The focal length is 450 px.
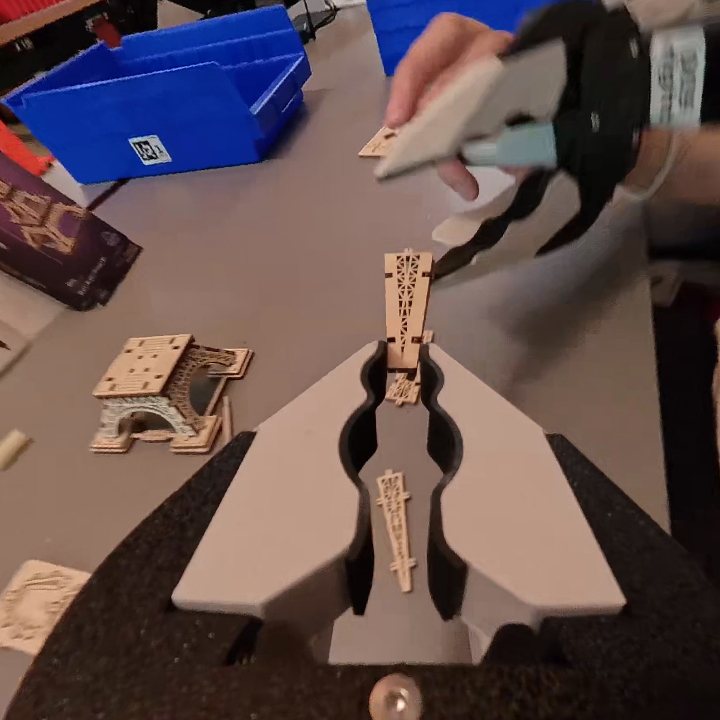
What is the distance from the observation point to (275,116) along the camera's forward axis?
56.5 cm

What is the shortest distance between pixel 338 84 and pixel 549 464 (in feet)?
2.453

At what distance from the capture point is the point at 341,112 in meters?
0.617

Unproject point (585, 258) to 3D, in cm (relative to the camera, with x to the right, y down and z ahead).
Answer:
(16.2, -6.9, 31.0)

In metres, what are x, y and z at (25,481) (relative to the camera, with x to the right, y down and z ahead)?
(-0.205, 0.079, 0.296)

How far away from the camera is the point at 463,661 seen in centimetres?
16.8

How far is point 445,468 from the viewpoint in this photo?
10.3 centimetres

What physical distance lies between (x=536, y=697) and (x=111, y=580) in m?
0.061

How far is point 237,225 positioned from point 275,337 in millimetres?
185

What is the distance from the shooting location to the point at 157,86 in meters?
0.510

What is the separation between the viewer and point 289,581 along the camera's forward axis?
0.065 metres

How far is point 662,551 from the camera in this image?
6.5 centimetres

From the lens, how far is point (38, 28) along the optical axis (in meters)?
1.871

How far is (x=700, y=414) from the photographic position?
0.842ft

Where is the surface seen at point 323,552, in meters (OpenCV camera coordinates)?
(-0.005, 0.031, 0.069)

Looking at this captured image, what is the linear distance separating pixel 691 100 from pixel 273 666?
0.901 ft
